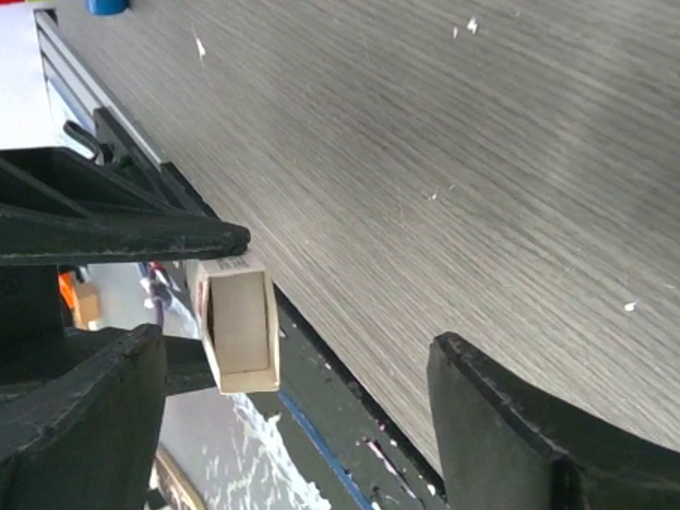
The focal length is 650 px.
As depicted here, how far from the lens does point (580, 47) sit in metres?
0.17

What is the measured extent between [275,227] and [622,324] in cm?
19.9

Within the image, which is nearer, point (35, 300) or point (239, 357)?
point (239, 357)

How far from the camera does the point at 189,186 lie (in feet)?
1.45

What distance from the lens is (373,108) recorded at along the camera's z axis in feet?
0.80

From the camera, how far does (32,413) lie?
89 mm

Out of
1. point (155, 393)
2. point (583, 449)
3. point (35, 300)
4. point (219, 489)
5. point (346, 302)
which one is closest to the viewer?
point (583, 449)

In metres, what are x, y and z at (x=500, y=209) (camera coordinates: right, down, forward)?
(0.050, -0.014, 0.205)

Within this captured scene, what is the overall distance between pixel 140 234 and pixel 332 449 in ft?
0.75

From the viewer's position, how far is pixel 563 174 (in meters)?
0.18

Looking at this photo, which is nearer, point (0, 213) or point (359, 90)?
point (0, 213)

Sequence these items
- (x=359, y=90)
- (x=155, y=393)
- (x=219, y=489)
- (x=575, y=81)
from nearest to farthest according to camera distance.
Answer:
(x=155, y=393), (x=575, y=81), (x=359, y=90), (x=219, y=489)

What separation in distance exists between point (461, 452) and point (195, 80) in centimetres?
30.8

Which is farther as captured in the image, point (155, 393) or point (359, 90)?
point (359, 90)

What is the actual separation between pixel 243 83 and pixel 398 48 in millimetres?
123

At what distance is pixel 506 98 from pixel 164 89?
0.949 feet

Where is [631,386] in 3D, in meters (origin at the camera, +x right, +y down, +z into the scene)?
(0.081, 0.036, 0.183)

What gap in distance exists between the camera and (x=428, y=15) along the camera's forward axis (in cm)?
20.7

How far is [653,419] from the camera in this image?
18.0 cm

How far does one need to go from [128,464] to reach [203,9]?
28.3cm

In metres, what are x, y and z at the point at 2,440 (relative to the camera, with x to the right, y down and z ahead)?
(-0.042, 0.023, 0.078)

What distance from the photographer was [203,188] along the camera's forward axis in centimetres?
41.2

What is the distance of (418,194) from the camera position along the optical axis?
0.24 m
